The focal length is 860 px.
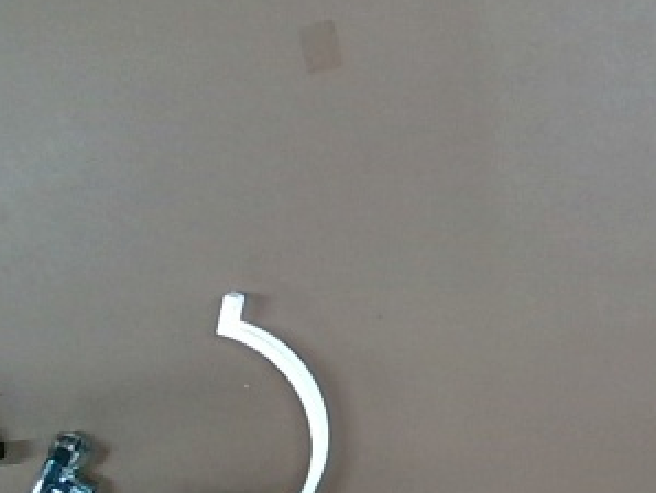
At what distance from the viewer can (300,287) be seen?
56.5 cm

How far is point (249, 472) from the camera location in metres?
0.578

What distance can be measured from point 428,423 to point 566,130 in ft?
0.691

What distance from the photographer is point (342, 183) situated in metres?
0.556

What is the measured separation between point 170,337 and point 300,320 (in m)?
0.087

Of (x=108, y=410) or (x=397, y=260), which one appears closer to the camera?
(x=397, y=260)

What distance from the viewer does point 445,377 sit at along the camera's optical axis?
0.554 meters

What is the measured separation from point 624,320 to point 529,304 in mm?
63

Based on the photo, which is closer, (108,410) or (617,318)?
(617,318)

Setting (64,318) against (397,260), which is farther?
(64,318)

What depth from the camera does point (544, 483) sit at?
1.798 ft

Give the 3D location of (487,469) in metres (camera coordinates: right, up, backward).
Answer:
(0.106, -0.149, -0.553)

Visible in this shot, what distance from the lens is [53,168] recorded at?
23.03 inches

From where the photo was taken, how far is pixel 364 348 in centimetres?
56.1

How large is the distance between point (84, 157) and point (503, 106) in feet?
0.891

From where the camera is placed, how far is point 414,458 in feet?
1.839

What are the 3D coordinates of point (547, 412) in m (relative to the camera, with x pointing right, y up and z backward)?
(0.144, -0.110, -0.545)

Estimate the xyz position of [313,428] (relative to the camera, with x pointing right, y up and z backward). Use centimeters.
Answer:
(-0.9, -11.8, -55.5)

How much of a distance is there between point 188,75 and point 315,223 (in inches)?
4.85

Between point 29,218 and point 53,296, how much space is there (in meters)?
0.052

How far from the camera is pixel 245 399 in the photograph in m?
0.575
